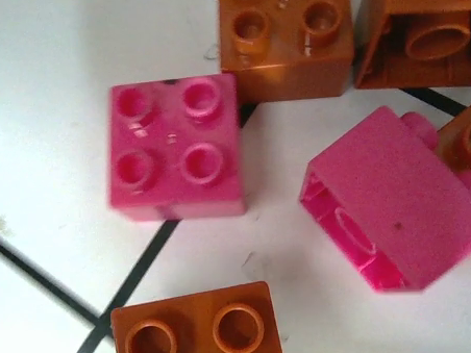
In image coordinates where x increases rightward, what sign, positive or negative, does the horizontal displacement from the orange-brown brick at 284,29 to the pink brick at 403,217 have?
Positive

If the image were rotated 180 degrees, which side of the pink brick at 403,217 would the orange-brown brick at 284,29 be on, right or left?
Right

